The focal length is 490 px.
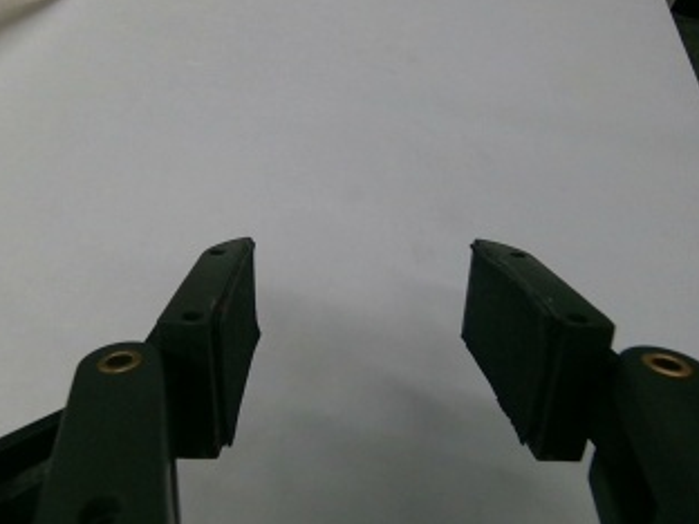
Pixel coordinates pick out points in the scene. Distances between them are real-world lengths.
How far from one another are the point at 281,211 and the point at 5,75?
14.7 cm

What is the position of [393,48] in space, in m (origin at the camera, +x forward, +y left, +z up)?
(0.220, -0.019, 0.096)

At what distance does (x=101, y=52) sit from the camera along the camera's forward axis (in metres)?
0.21

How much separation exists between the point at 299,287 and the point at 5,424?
0.08 meters

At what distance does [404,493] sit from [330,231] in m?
0.08

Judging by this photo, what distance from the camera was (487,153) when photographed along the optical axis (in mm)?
179

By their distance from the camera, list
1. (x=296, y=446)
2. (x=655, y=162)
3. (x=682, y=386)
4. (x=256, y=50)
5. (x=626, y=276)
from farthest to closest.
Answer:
(x=256, y=50), (x=655, y=162), (x=626, y=276), (x=296, y=446), (x=682, y=386)

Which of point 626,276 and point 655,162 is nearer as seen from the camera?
point 626,276

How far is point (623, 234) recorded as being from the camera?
0.517 ft

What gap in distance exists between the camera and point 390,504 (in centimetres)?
10.7

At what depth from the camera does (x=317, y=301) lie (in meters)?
0.14

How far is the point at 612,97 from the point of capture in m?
0.20

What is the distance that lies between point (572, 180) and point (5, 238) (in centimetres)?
18.8

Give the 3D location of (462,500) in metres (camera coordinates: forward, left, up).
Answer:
(0.108, -0.025, -0.052)

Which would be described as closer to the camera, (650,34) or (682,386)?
(682,386)

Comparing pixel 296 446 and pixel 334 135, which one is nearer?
pixel 296 446

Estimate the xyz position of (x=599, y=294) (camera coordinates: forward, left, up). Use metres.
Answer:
(0.143, -0.071, -0.009)

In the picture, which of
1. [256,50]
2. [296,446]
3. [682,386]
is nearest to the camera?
[682,386]

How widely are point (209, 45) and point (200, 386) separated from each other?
19.1 cm

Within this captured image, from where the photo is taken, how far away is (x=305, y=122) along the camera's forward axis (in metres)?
0.19

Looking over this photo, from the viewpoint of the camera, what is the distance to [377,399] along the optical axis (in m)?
0.12

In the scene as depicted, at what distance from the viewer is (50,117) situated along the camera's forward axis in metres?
0.18

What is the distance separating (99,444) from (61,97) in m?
0.19
